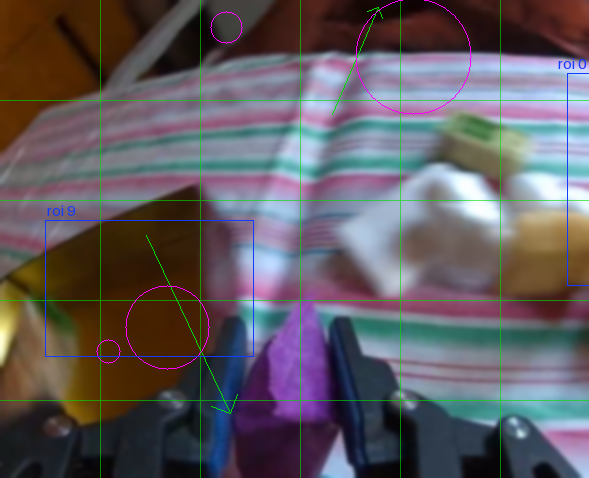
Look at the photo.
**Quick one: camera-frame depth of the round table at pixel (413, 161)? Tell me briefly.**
Around 29.1 centimetres.

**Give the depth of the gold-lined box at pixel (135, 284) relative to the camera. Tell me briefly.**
Somewhere near 31.9 centimetres.

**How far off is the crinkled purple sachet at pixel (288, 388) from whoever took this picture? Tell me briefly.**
About 9.8 centimetres.

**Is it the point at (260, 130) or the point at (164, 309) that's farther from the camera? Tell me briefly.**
I think the point at (260, 130).

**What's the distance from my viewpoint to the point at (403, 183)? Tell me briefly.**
Close to 25.8 centimetres.

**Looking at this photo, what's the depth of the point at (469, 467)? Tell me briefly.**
It's about 6.6 centimetres away.

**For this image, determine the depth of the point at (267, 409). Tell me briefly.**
Around 9.2 centimetres.

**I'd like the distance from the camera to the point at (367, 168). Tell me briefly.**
I'd estimate 30.0 centimetres.

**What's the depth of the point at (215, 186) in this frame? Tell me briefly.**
Roughly 35.0 centimetres.

